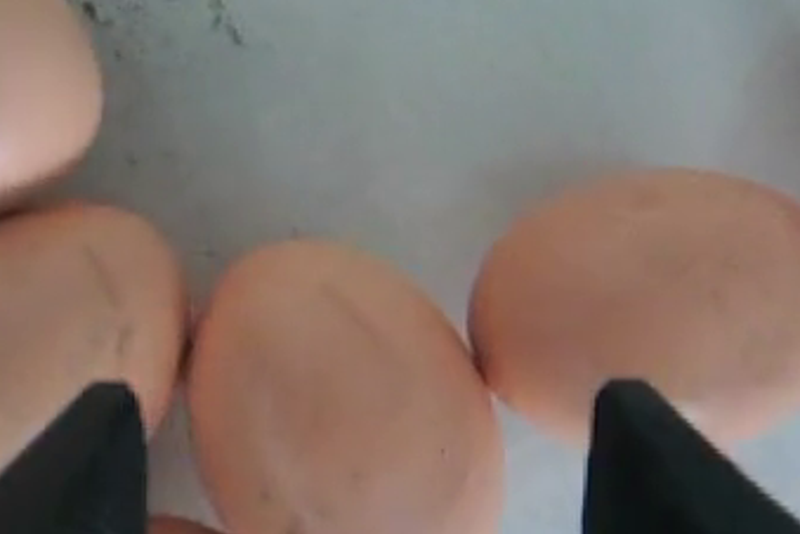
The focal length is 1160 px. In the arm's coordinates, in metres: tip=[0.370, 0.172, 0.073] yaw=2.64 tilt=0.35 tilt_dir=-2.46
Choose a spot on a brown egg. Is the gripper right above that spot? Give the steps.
Brown egg: at (338, 466)
Spot straight below the gripper: (331, 380)
Offset right in the picture ≈ 0.002 m
Offset up in the picture ≈ -0.012 m
Picture right, in the arm's axes = (cos(yaw), sin(yaw)) = (cos(2.64), sin(2.64)) = (-0.877, 0.481)
Picture up, in the arm's axes = (-sin(yaw), cos(yaw)) = (-0.481, -0.877)
Move = offset right × picture right + offset up × picture up = 0.002 × (-0.877, 0.481) + (-0.012) × (-0.481, -0.877) = (0.004, 0.011) m
Goal = tip + move = (0.370, 0.172) + (0.004, 0.011) = (0.374, 0.183) m
Length of the move = √(0.004² + 0.011²) = 0.012 m
Lined up (within 0.02 m)? 0.012 < 0.02, so yes
